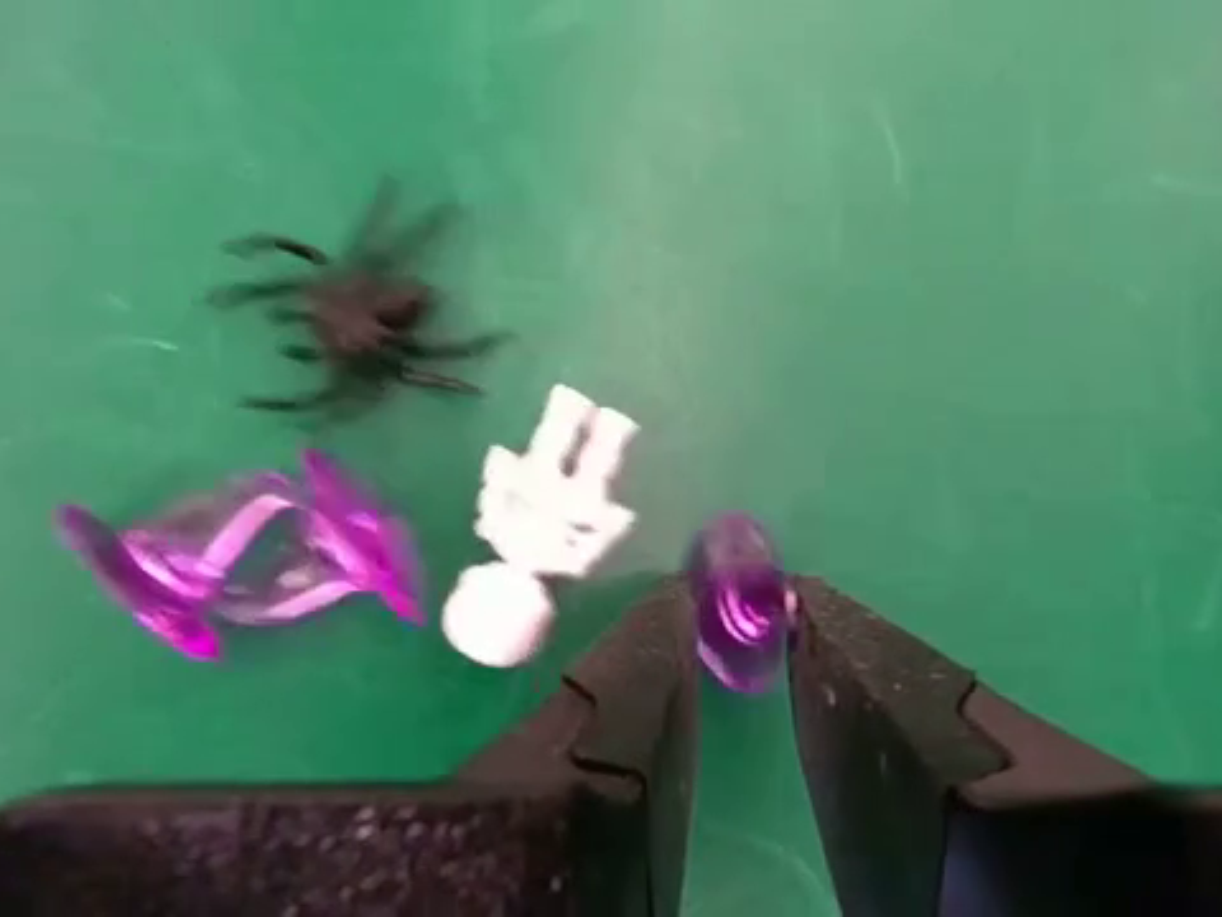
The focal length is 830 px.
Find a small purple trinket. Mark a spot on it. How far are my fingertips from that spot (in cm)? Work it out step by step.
Where the fingertips would meet: pixel (744, 611), depth: about 11.0 cm
Small purple trinket: pixel (737, 594), depth: about 11.4 cm
Ahead = object depth - fingertip depth = 11.4 - 11.0 = 0.4 cm
Right of the fingertips: about -0.1 cm
Down from the fingertips: about -0.1 cm
Total distance = sqrt(ahead^2 + right^2 + down^2) = sqrt(0.4^2 + (-0.1)^2 + (-0.1)^2) = 0.4 cm
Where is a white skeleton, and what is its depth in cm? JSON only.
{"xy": [540, 518], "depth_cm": 10.4}
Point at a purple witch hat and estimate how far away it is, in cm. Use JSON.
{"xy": [230, 551], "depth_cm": 10.0}
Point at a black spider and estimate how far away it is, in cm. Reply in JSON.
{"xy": [360, 317], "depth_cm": 10.6}
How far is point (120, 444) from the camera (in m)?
0.10
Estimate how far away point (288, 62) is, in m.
0.11
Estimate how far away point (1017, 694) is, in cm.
12.7
